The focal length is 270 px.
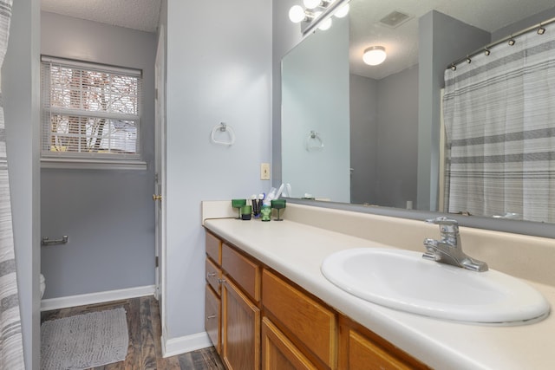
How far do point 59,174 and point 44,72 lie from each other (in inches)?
34.0

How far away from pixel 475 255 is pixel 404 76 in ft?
2.29

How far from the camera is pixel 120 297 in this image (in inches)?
95.6

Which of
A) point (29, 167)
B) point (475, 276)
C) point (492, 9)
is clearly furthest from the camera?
point (29, 167)

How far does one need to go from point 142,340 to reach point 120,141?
1.70m

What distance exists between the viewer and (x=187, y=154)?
1.69m

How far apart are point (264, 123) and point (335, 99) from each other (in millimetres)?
611

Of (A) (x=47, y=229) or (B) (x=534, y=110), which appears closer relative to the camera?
(B) (x=534, y=110)

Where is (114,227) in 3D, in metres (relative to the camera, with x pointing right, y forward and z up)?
(-1.47, 2.43, -0.38)

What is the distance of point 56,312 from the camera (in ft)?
7.13

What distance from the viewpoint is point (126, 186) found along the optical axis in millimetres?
2469

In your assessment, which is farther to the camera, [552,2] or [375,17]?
[375,17]

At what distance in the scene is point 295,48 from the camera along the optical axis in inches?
67.2

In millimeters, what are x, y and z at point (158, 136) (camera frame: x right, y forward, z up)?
(-979, 2229, 399)

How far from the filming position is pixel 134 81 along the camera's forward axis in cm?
257

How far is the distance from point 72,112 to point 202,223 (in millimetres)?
1678

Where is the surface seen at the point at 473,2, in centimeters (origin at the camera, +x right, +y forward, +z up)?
(61, 85, 57)

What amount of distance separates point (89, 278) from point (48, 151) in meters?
1.13

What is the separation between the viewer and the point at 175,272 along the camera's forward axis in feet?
5.46

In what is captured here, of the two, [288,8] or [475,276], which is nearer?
[475,276]

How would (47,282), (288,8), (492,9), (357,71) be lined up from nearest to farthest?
(492,9) → (357,71) → (288,8) → (47,282)

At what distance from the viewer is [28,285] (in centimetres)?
104

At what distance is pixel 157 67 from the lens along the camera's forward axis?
7.36 ft
